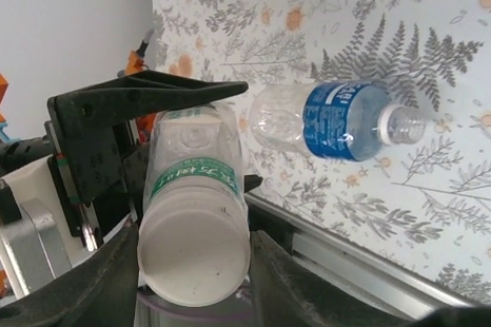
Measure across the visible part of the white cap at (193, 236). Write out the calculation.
True size ~ 4.3 cm
Endpoints: (193, 187), (193, 306)
Apparent size = 306 - 187 = 119 px
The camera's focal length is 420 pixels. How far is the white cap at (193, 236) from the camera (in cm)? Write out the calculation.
Depth = focal length * true size / apparent size = 420 * 4.3 / 119 = 15.2 cm
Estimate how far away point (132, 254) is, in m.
0.13
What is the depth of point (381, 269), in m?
0.39
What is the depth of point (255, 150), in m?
0.52
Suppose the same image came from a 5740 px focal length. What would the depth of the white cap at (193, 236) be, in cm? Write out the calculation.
Depth = focal length * true size / apparent size = 5740 * 4.3 / 119 = 207.4 cm
